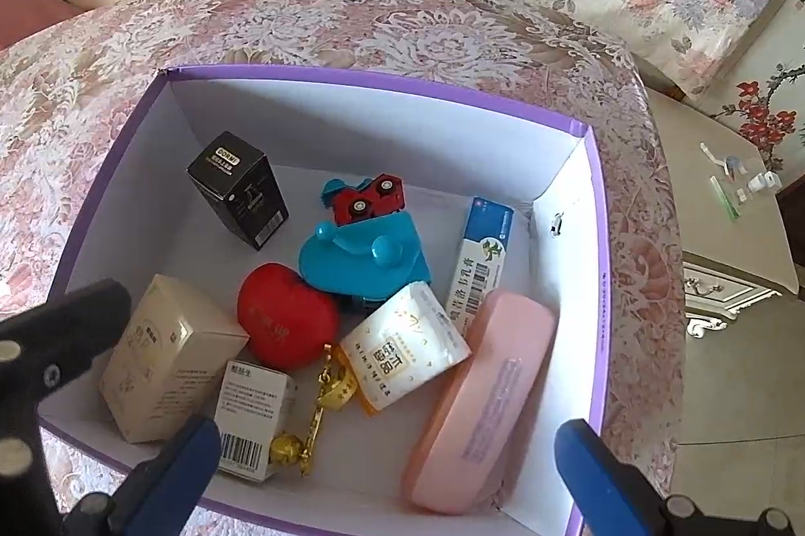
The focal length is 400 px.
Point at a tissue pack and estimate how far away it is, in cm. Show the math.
Position in the image: (406, 351)
Edge pixels: (376, 310), (422, 385)
Apparent size = sqrt((422 - 376)^2 + (385 - 310)^2) = 88 px
Actual size ≈ 5.1 cm
Distance from the camera = focal length * actual size / apparent size = 400 * 5.1 / 88 = 23.2 cm
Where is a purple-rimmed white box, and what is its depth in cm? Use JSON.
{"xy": [376, 119], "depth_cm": 24.5}
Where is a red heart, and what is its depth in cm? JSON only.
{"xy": [289, 315], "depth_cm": 23.4}
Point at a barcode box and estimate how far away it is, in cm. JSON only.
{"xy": [253, 416], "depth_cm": 22.3}
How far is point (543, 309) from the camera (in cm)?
23.5
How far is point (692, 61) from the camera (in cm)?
55.2
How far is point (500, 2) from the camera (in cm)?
41.6
